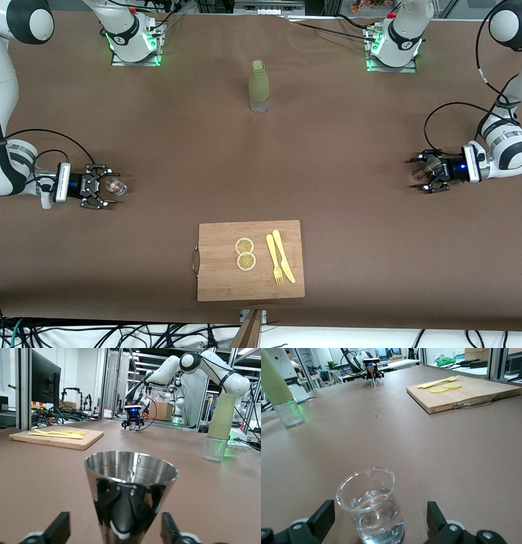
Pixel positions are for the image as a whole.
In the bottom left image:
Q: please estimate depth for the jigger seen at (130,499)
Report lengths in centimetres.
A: 6.8 centimetres
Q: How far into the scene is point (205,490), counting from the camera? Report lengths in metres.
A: 0.365 metres
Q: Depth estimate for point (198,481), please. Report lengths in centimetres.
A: 41.4 centimetres
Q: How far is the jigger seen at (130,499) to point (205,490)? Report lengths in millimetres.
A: 344 millimetres
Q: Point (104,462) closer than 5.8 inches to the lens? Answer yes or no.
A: yes
